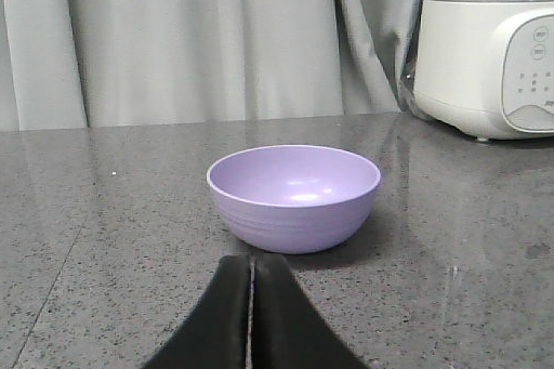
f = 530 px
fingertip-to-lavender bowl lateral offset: 3.0cm right
